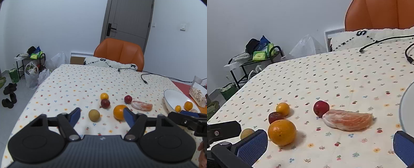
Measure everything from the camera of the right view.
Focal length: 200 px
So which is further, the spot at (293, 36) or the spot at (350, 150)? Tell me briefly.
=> I'd go with the spot at (293, 36).
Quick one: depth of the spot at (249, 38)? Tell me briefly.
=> 2.12 meters.
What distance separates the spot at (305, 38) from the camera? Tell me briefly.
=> I'd estimate 1.70 meters.
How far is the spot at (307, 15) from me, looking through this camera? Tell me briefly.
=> Estimated at 1.79 meters.
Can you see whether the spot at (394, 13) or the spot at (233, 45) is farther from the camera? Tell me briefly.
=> The spot at (233, 45) is deeper.
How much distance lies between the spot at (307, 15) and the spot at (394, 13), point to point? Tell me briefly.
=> Roughly 1.11 meters in a straight line.
